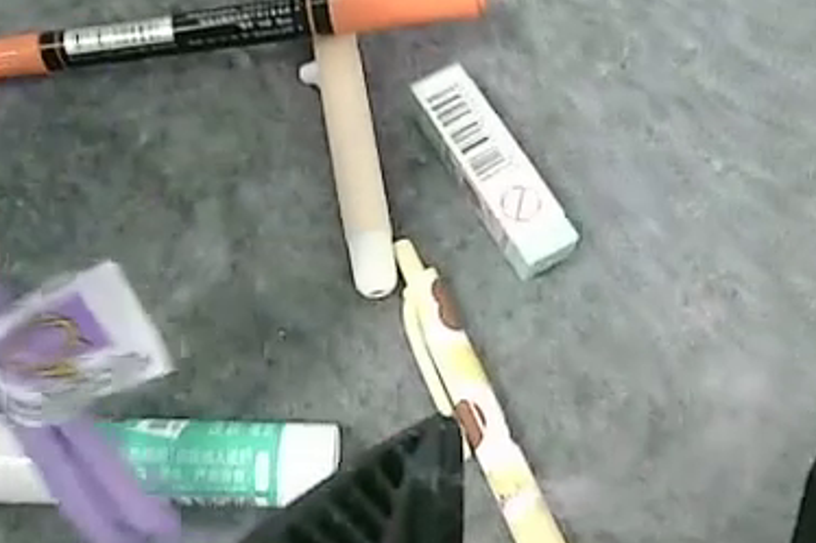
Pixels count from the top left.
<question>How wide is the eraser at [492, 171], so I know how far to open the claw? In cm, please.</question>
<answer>1.8</answer>
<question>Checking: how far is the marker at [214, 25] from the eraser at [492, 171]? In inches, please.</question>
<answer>3.3</answer>
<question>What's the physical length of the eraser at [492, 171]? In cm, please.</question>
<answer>6.4</answer>
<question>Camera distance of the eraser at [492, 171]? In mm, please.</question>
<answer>264</answer>
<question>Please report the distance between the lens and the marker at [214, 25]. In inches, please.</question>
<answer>10.4</answer>
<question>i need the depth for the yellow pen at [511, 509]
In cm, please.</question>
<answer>23.8</answer>
